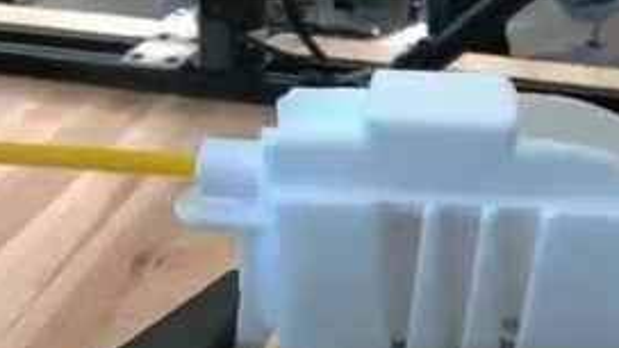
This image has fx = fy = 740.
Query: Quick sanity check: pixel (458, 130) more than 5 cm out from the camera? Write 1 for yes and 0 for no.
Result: 1
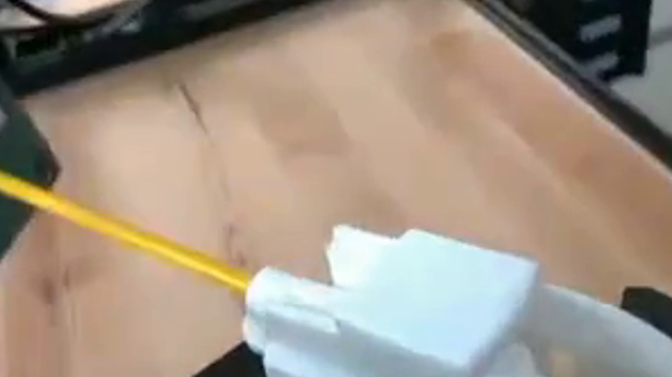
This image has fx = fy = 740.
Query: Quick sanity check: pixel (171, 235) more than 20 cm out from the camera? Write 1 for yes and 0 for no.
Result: 1
